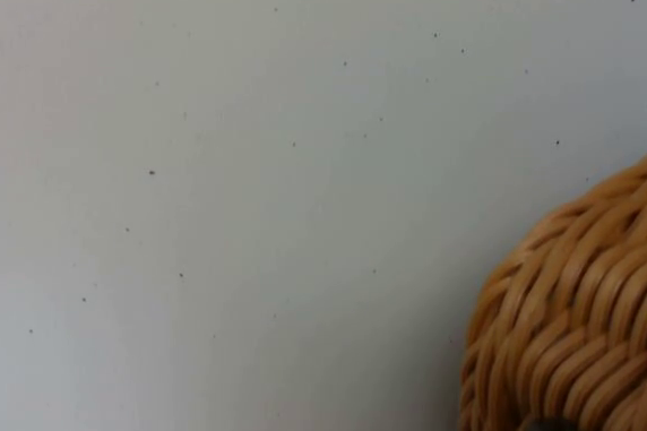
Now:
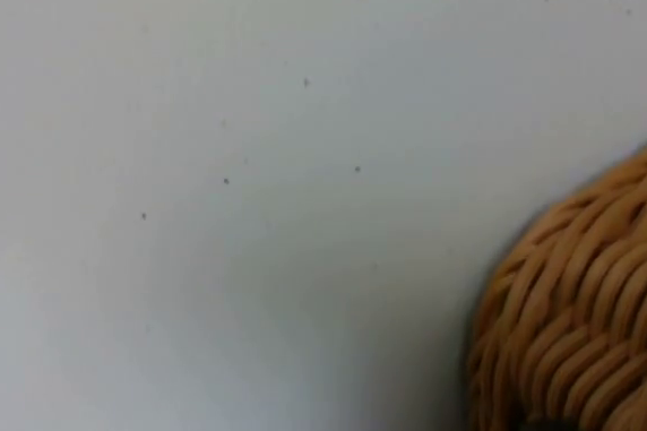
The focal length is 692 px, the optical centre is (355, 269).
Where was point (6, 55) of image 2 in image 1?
out of view
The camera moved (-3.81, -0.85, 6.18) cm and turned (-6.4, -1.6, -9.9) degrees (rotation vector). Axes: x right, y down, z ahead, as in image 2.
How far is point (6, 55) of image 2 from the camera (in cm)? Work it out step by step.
Match in image 1: out of view, so can't triangulate
Depth by eye ≈ 7.8 cm
